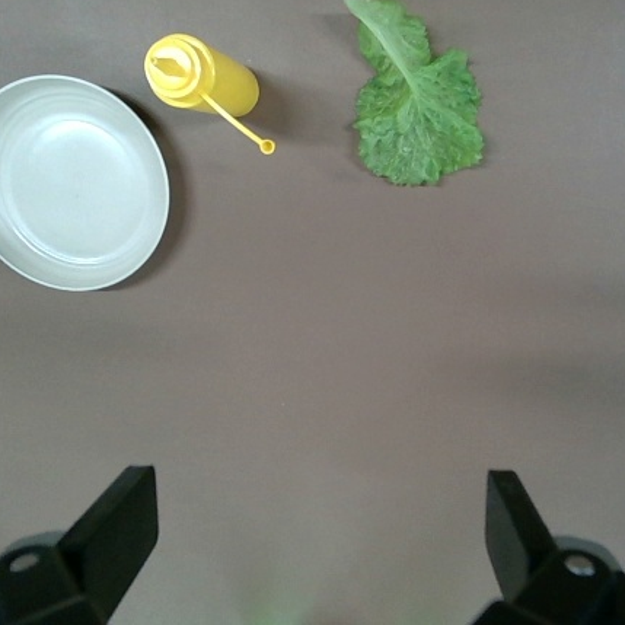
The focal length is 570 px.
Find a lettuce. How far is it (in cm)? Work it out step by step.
Pixel: (415, 98)
Opposite edges: (409, 13), (423, 184)
Size in pixels = sqrt((423 - 409)^2 + (184 - 13)^2) = 172 px
Real size ≈ 14.5 cm
Depth = focal length * real size / size in pixels = 570 * 14.5 / 172 = 48.1 cm
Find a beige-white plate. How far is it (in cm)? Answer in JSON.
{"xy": [66, 181], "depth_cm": 53.6}
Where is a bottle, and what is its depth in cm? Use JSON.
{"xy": [203, 75], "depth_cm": 37.5}
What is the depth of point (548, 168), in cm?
51.0
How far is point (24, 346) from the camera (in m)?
0.59
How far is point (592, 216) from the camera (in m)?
0.52
